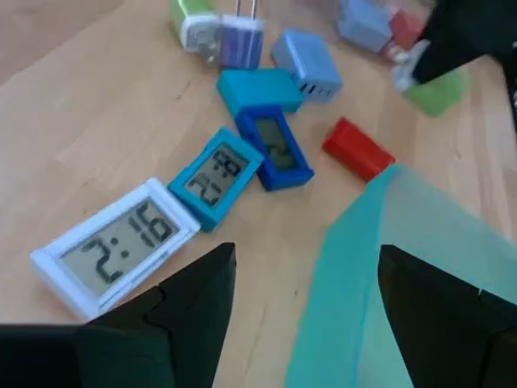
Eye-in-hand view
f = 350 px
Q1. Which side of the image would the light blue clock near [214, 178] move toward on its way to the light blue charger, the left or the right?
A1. right

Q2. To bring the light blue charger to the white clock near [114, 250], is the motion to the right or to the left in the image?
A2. left

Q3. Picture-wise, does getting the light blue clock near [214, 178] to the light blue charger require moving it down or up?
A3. up

